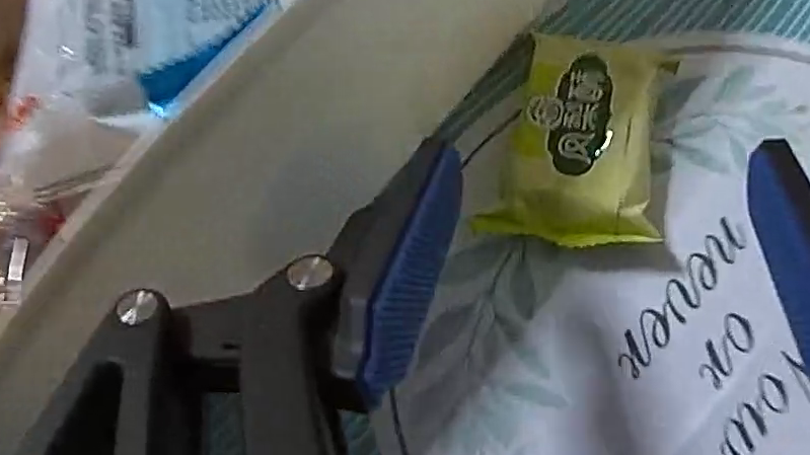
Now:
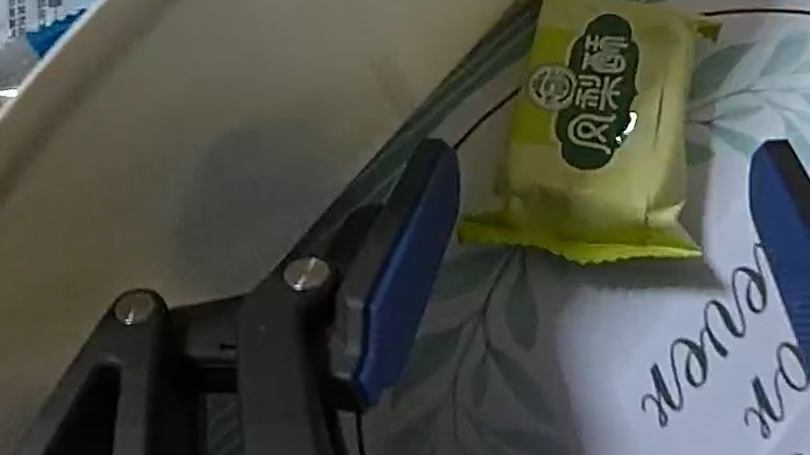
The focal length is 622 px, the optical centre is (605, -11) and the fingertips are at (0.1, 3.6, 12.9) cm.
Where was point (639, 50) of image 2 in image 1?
[613, 82]
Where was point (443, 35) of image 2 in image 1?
[456, 74]
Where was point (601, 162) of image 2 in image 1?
[583, 170]
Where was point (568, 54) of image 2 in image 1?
[556, 86]
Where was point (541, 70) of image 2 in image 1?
[536, 98]
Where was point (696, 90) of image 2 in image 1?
[660, 114]
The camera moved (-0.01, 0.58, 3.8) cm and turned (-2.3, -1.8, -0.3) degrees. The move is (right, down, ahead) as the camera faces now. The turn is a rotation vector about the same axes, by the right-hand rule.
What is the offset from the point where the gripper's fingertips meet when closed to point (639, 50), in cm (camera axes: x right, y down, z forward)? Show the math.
Same point in image 1: (613, 82)
Lens distortion: small
Corrected for the turn = (613, 82) rotated by (2.3, 1.8, 0.3) degrees = (632, 57)
Disparity in x = 632 − 639 = -7 px, too small to triangulate
Estimated depth ≈ 14.2 cm
Right of the camera = (x − centre x) × depth ÷ focal length = (639 − 605) × 14.2 ÷ 622 = 0.8 cm
Down from the camera = (y − centre y) × depth ÷ focal length = (50 − (-11)) × 14.2 ÷ 622 = 1.4 cm
From the fingertips = (right, down, depth) − fingertips = (0.8, 1.4, 14.2) − (0.1, 3.6, 12.9) = (0.7, -2.2, 1.3) cm
Would the fingertips close on that exact spot? no
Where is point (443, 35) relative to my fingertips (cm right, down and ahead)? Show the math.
Same point in image 1: (456, 74)
Lens distortion: small
Corrected for the turn = (456, 74) rotated by (2.3, 1.8, 0.3) degrees = (477, 47)
Disparity in x = 477 − 443 = 34 px
Pixels from centre = 477 − 605 = -128 px
Depth = (focal length × move right − pixels from centre × move ahead) ÷ disparity = (622 × (-0.01) − (-128) × 3.8) ÷ 34 = (-6.22 − (-486.4)) ÷ 34 = 480.18 ÷ 34 = 14.1 cm
Right of the camera = (x − centre x) × depth ÷ focal length = (443 − 605) × 14.1 ÷ 622 = -3.7 cm
Down from the camera = (y − centre y) × depth ÷ focal length = (35 − (-11)) × 14.1 ÷ 622 = 1.0 cm
From the fingertips = (right, down, depth) − fingertips = (-3.7, 1.0, 14.1) − (0.1, 3.6, 12.9) = (-3.8, -2.6, 1.2) cm
Would the fingertips close on that exact spot? no
